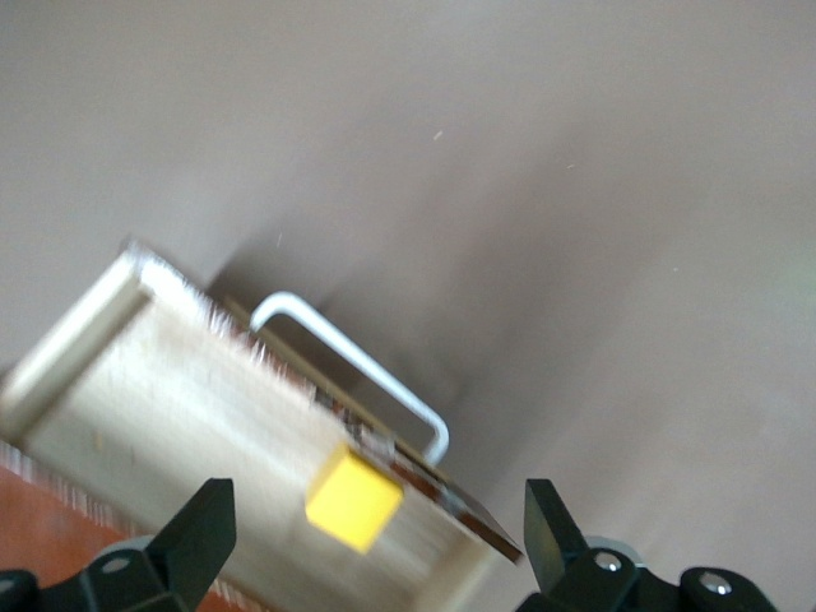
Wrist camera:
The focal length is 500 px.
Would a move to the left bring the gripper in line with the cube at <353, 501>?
Yes.
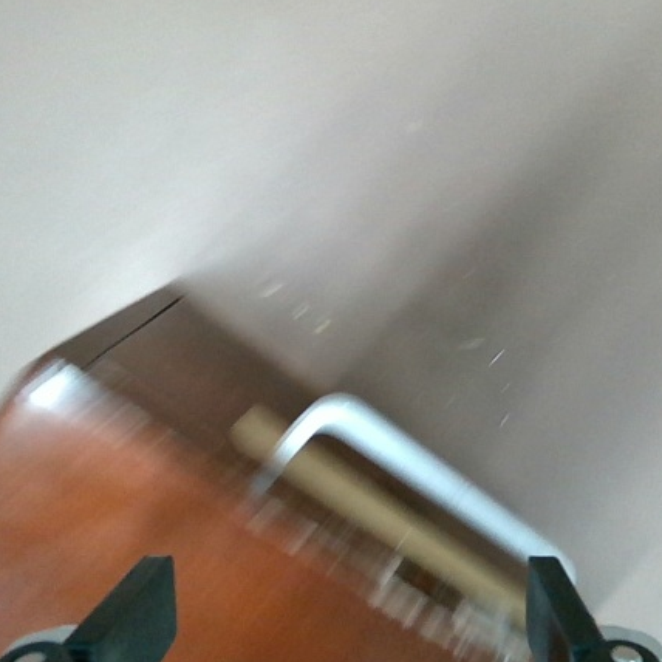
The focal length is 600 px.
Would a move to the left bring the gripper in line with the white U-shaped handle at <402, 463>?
No.
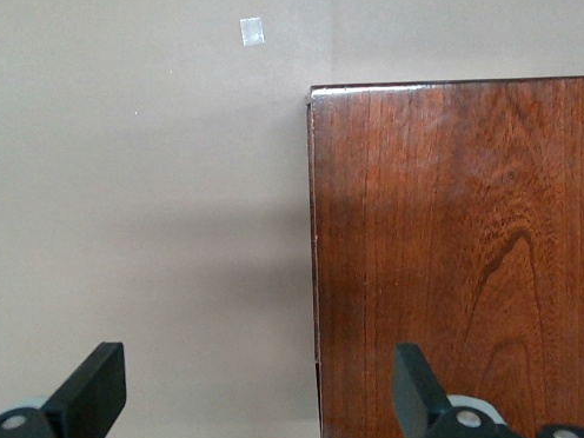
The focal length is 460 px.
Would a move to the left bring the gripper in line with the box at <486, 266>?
No.
